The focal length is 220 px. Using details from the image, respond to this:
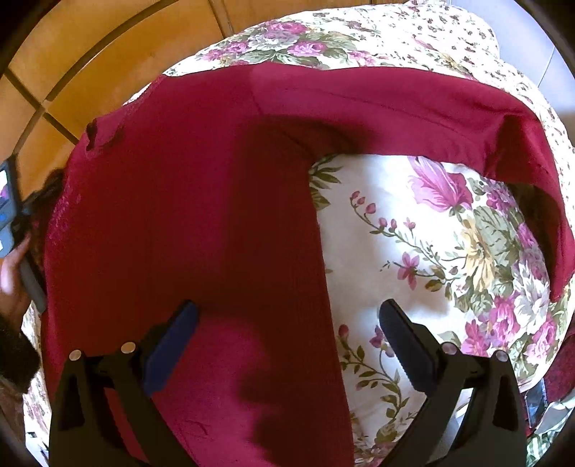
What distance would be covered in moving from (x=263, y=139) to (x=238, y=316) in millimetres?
115

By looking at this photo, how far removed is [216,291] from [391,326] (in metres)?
0.09

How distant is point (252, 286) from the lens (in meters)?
0.12

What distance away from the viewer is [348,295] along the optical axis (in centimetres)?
12.1

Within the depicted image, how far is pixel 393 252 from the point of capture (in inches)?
4.91

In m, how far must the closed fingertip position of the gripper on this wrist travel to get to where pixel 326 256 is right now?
0.04

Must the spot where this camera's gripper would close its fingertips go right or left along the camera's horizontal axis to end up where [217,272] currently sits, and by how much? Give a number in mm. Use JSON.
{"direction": "left", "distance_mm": 40}

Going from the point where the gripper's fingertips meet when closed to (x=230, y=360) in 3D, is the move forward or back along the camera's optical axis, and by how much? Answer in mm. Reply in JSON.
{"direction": "back", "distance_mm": 25}

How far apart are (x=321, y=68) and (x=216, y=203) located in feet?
0.69

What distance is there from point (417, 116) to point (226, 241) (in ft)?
0.53

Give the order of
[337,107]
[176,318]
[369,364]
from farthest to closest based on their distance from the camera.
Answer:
[337,107]
[369,364]
[176,318]

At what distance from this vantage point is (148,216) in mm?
131

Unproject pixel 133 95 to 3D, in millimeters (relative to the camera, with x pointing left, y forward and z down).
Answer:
(253, 238, -240)

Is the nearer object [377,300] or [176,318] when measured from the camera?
[176,318]

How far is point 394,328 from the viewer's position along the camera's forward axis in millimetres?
89

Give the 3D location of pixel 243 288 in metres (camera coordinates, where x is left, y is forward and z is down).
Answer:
(0.024, 0.117, 0.025)

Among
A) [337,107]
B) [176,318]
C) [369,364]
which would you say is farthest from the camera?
[337,107]

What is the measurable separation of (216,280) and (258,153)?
0.09m

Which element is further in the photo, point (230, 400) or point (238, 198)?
point (238, 198)

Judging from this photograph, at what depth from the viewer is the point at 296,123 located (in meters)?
0.14

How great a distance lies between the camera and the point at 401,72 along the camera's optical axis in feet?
0.35

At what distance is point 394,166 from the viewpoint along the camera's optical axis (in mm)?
144

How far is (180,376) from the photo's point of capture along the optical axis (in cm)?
10.0

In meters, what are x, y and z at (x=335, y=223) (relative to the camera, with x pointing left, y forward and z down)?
(-0.030, 0.135, -0.011)

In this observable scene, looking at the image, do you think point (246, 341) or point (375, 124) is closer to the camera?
point (246, 341)

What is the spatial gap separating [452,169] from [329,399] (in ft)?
0.62

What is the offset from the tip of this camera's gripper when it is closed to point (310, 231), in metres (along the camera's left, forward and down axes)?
(-0.013, 0.002, -0.043)
